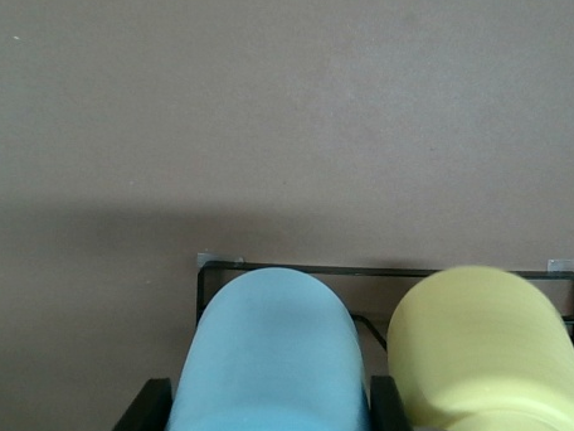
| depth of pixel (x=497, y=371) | 15.7 cm |
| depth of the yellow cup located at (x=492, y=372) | 15.7 cm |
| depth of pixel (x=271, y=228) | 28.7 cm |
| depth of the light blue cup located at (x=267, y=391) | 12.1 cm |
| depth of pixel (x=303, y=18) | 27.3 cm |
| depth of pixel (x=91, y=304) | 29.3 cm |
